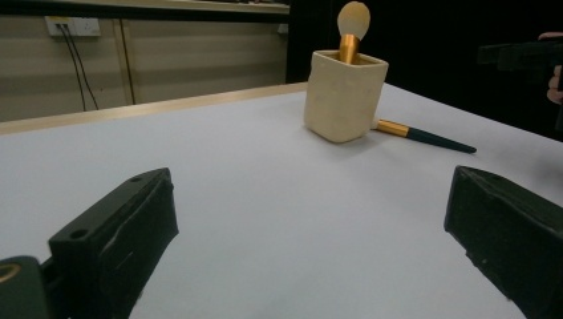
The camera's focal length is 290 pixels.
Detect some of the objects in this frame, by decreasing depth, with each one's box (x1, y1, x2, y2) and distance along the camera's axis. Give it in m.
1. white power outlet: [45, 16, 101, 37], 1.152 m
2. makeup brush: [372, 118, 477, 153], 0.449 m
3. makeup brush: [337, 1, 370, 64], 0.372 m
4. beige ceramic cup: [304, 51, 388, 144], 0.363 m

